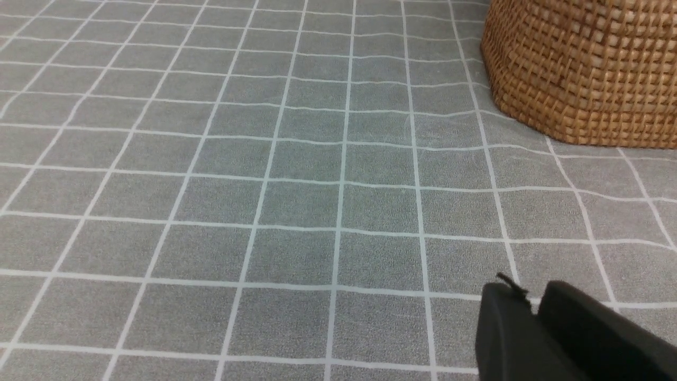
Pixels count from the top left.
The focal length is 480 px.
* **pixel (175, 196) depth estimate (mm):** 294
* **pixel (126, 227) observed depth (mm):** 275
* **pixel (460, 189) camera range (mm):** 307
